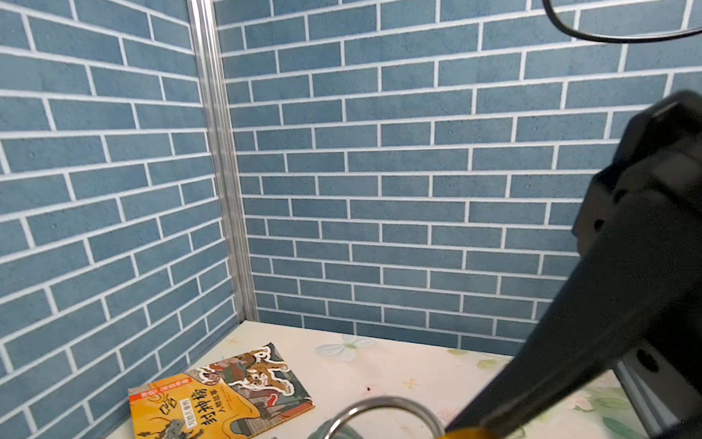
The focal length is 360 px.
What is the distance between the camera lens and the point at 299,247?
0.76m

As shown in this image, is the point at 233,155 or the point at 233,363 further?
the point at 233,155

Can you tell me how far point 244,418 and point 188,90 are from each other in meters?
0.54

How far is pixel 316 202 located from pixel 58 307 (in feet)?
1.38

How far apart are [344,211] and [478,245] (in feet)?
0.84

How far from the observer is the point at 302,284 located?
0.77 meters

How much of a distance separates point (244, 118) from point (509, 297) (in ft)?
1.95

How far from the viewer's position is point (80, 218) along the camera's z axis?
1.630ft

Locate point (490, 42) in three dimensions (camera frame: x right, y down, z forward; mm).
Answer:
(211, -244, 570)

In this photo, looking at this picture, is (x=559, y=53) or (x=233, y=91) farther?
(x=233, y=91)

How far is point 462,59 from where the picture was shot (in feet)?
1.92

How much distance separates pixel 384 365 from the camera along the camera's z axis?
0.60 meters

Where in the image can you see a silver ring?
(379, 418)

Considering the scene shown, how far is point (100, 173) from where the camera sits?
526mm

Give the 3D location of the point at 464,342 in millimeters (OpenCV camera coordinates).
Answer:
(222, 227, 679)

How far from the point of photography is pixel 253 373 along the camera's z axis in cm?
57.4

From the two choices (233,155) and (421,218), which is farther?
(233,155)

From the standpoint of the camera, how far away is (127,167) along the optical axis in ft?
1.85
